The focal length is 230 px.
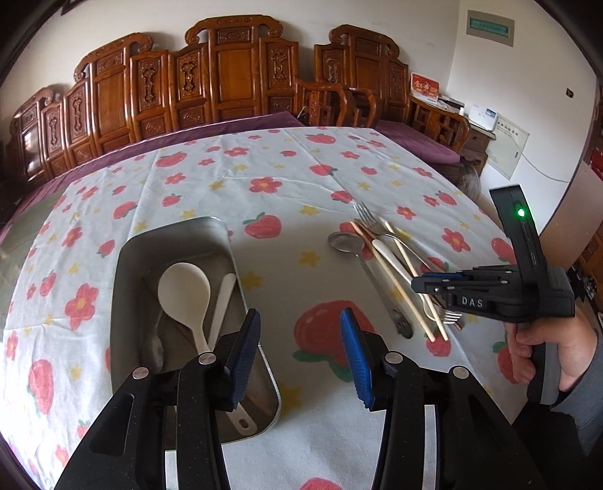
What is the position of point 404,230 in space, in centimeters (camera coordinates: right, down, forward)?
(15.5, -3.9, 32.3)

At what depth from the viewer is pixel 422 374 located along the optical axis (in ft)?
0.23

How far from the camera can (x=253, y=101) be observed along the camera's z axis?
1.01 metres

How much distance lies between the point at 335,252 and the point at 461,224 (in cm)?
27.1

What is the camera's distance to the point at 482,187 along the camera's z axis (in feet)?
4.47

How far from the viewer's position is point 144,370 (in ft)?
0.21

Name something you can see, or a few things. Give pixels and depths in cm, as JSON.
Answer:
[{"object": "white rice spoon", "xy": [183, 293], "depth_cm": 20.2}, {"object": "metal tray", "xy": [124, 271], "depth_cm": 18.7}]

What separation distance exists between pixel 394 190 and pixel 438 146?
932 millimetres

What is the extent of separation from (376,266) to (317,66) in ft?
4.31

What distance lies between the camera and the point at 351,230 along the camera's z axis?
313mm

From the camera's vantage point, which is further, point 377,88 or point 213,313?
point 377,88

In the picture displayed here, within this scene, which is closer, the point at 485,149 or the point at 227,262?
the point at 227,262

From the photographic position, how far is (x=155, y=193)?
35.2 centimetres

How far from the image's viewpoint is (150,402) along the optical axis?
5.3cm

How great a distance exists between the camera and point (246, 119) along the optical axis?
101.1 centimetres

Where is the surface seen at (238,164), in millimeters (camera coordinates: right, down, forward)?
(-125, -184, 427)

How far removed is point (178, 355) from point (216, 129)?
3.365 ft

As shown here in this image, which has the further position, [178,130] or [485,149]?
[485,149]
